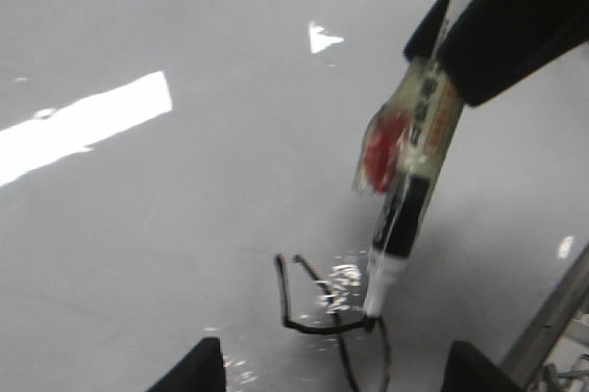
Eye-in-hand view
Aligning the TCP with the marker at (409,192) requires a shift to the right.
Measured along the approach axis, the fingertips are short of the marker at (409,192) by 6.1 centimeters.
